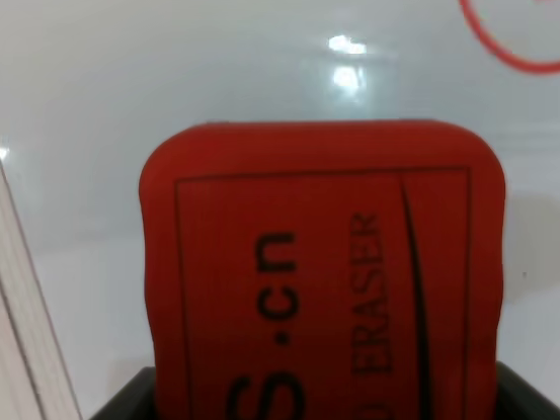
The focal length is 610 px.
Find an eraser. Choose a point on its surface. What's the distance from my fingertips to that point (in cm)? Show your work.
Where the fingertips would meet: at (323, 385), depth: about 12.4 cm
Eraser: at (323, 281), depth: about 9.6 cm
Ahead = object depth - fingertip depth = 9.6 - 12.4 = -2.8 cm
Right of the fingertips: about -0.1 cm
Down from the fingertips: about -2.3 cm
Total distance = sqrt(ahead^2 + right^2 + down^2) = sqrt((-2.8)^2 + (-0.1)^2 + (-2.3)^2) = 3.6 cm
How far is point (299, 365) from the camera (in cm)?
9.8
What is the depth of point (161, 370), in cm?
9.8
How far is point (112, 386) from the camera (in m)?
0.179
